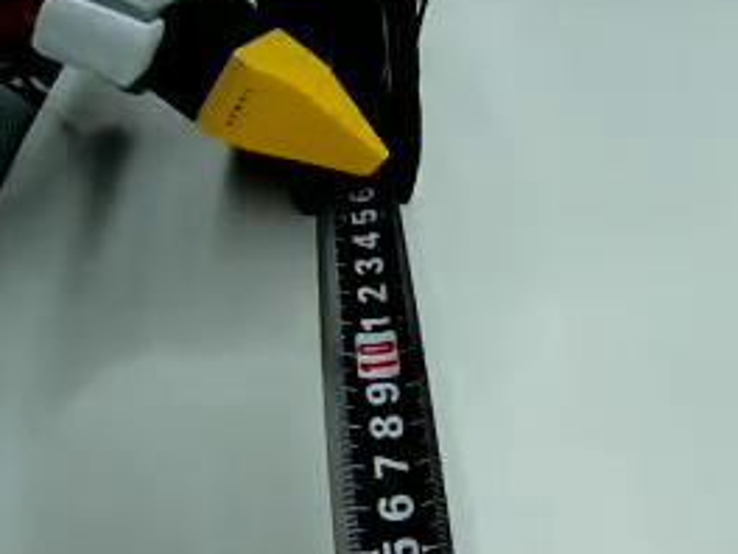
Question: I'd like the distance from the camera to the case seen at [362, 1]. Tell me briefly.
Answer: 17 cm.

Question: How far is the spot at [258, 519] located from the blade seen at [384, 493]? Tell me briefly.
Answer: 4 cm or so.

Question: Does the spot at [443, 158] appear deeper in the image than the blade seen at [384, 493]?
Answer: Yes.

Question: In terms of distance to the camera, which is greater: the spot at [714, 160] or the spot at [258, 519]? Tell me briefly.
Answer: I think the spot at [714, 160].

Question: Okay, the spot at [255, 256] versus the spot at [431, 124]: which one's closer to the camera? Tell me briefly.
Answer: Going with the spot at [255, 256].

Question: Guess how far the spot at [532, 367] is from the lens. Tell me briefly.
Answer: I'd estimate 16 cm.

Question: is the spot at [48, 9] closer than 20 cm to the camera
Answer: Yes.

